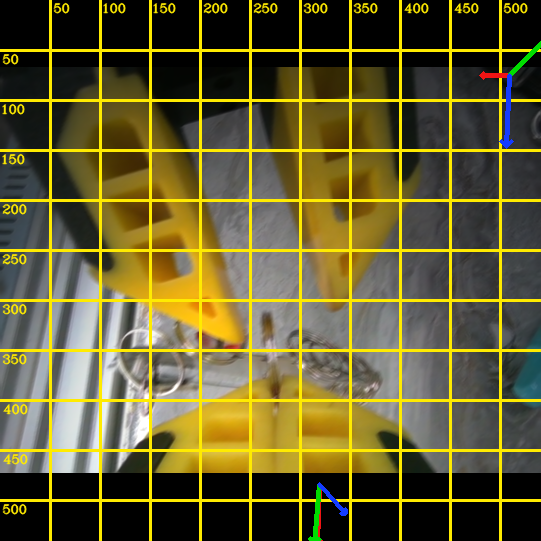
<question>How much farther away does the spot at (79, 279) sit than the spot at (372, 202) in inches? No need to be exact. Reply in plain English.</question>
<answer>Just about 8 inches.</answer>
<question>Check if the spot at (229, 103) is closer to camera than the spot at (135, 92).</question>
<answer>No</answer>
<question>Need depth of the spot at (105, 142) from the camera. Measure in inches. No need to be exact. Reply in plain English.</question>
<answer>Maybe 3 inches.</answer>
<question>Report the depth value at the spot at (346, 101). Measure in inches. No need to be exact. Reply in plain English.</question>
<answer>3 inches, roughly.</answer>
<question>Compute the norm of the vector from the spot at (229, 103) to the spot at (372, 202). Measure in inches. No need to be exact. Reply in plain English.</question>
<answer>3 inches or so.</answer>
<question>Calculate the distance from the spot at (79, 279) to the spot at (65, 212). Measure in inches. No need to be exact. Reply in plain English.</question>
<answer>I'd say 9 inches.</answer>
